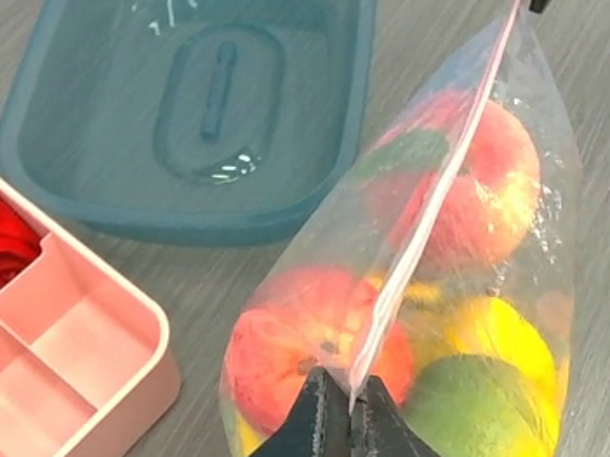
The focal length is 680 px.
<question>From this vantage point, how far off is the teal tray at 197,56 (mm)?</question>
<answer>628 millimeters</answer>
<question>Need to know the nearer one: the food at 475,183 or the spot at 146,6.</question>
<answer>the food at 475,183</answer>
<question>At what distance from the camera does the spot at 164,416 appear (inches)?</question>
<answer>17.7 inches</answer>
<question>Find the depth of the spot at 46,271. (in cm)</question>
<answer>45.3 centimeters</answer>
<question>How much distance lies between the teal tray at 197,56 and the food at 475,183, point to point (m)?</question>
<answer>0.422 meters</answer>
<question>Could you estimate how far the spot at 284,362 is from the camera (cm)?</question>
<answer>21.6 centimeters</answer>
